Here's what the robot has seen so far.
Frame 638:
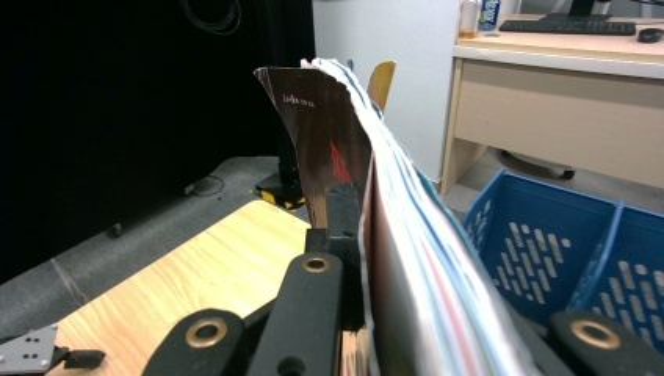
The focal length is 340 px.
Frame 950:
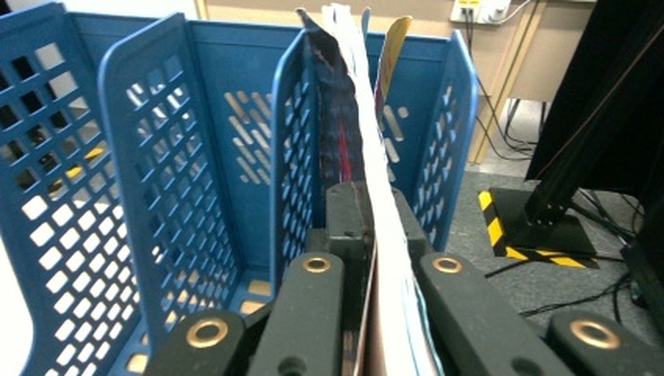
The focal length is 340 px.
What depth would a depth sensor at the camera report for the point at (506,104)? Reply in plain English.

Estimated at 1.44 meters.

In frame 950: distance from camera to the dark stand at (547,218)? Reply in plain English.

1.23 meters from the camera.

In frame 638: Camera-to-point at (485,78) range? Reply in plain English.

Close to 1.30 meters.

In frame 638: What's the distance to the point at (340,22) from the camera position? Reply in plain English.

1.58 meters or so.

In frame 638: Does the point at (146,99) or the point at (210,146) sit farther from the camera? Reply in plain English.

I think the point at (210,146).

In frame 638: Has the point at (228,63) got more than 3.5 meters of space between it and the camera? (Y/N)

N.

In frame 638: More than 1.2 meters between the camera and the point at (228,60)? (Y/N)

Y.

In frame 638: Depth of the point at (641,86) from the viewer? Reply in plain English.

Its depth is about 1.01 meters.

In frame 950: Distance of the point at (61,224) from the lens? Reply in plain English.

It's about 0.24 meters away.

